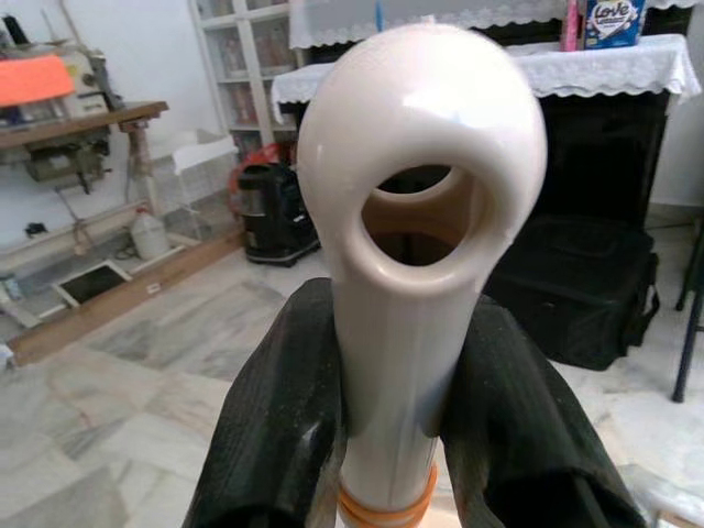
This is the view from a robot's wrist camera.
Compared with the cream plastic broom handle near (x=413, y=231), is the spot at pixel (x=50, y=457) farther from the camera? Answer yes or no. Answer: Yes
